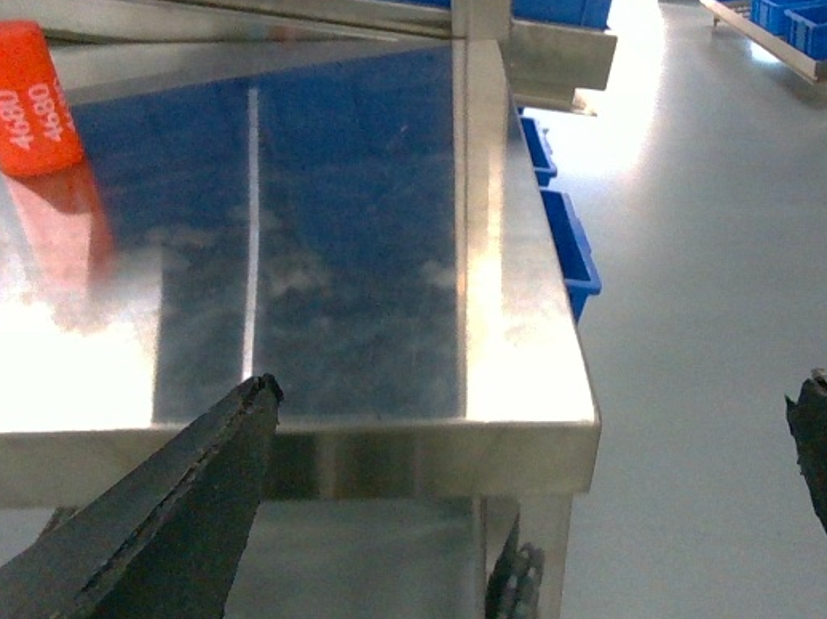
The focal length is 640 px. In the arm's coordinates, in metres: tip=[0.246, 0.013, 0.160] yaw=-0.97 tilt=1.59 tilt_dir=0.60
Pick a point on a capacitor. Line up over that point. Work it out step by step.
Capacitor: pixel (15, 98)
Spot straight below the gripper: below the picture
Offset right in the picture ~ -0.281 m
Offset up in the picture ~ 0.287 m
Picture right, in the arm's axes = (cos(yaw), sin(yaw)) = (cos(-0.97), sin(-0.97)) = (0.565, -0.825)
Picture up, in the arm's axes = (-sin(yaw), cos(yaw)) = (0.825, 0.565)
Move = offset right * picture right + offset up * picture up = -0.281 * (0.565, -0.825) + 0.287 * (0.825, 0.565) = (0.078, 0.394) m
New position = tip + move = (0.246, 0.013) + (0.078, 0.394) = (0.324, 0.407) m
Distance to move = sqrt(0.078**2 + 0.394**2) = 0.402 m
Already lined up (within 0.02 m)? 0.402 >= 0.02, so no
